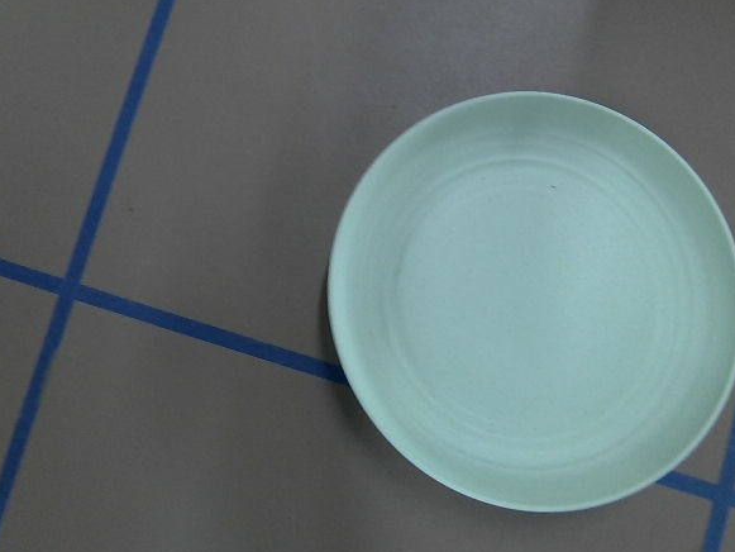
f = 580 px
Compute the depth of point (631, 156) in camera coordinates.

0.334 m.

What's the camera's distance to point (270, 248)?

0.359 m.

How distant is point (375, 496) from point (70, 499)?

0.186 m.

